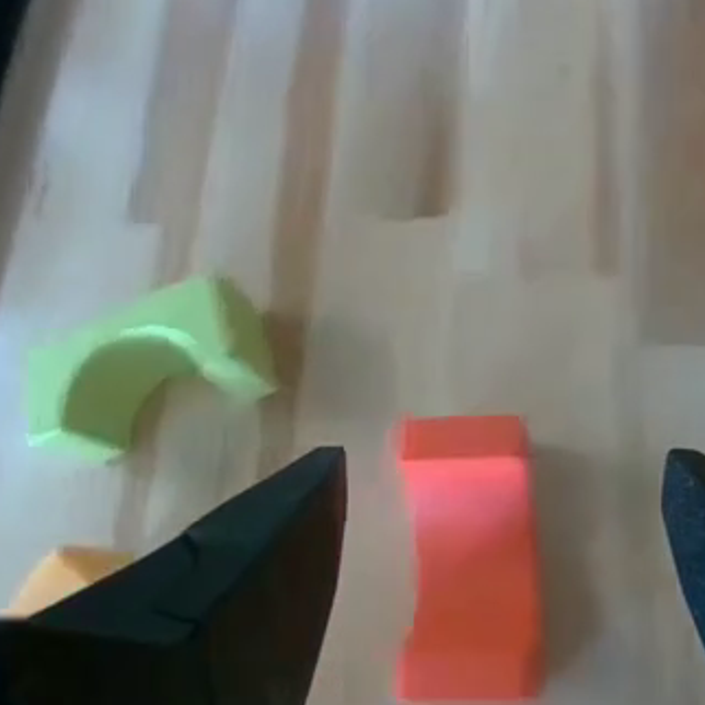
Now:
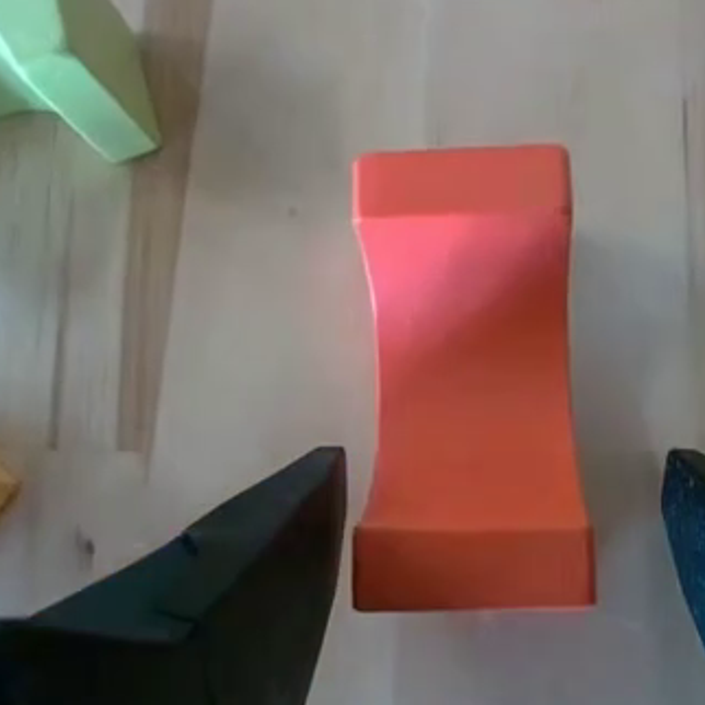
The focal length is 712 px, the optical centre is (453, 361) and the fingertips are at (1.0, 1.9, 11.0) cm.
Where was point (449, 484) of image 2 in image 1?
[455, 627]
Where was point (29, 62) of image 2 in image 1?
[210, 360]
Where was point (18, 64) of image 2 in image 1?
[204, 362]
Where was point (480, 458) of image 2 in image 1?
[474, 610]
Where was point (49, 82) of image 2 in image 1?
[219, 367]
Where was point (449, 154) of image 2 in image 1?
[455, 420]
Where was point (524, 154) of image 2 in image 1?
[498, 421]
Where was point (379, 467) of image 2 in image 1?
[417, 618]
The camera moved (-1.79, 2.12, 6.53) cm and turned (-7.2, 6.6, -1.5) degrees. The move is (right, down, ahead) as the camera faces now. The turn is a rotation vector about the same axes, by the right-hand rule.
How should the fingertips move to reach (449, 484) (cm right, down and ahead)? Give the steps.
In image 1: (455, 627)
Lens distortion: small
With the camera's turn undone = (455, 627) rotated by (7.2, -6.6, 1.5) degrees = (368, 529)
Parallax in x = 368 - 449 = -81 px
Pixels from centre = 368 - 453 = -85 px
Depth = (focal length × move right - pixels from centre × move ahead) / parallax = (712 × (-1.79) - (-85) × 6.53) / (-81) = (-1274.48 - (-555.05)) / (-81) = -719.43 / (-81) = 8.9 cm
Right of the camera = (x - centre x) × depth / focal length = (449 - 453) × 8.9 / 712 = -0.1 cm
Down from the camera = (y - centre y) × depth / focal length = (484 - 361) × 8.9 / 712 = 1.5 cm
From the fingertips = (right, down, depth) - fingertips = (-0.1, 1.5, 8.9) - (1.0, 1.9, 11.0) = (-1.1, -0.4, -2.1) cm
Between the fingers? maybe
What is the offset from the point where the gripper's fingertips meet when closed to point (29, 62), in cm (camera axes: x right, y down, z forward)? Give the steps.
In image 1: (210, 360)
Lens distortion: small
With the camera's turn undone = (210, 360) rotated by (7.2, -6.6, 1.5) degrees = (113, 260)
Parallax in y = 260 - 62 = 198 px
Pixels from centre = 260 - 361 = -101 px
Depth = (focal length × move down - pixels from centre × move ahead) / parallax = (712 × 2.12 - (-101) × 6.53) / 198 = (1509.44 - (-659.53)) / 198 = 2168.97 / 198 = 11.0 cm
Right of the camera = (x - centre x) × depth / focal length = (29 - 453) × 11.0 / 712 = -6.6 cm
Down from the camera = (y - centre y) × depth / focal length = (62 - 361) × 11.0 / 712 = -4.6 cm
From the fingertips = (right, down, depth) - fingertips = (-6.6, -4.6, 11.0) - (1.0, 1.9, 11.0) = (-7.6, -6.5, 0.0) cm
Between the fingers? no
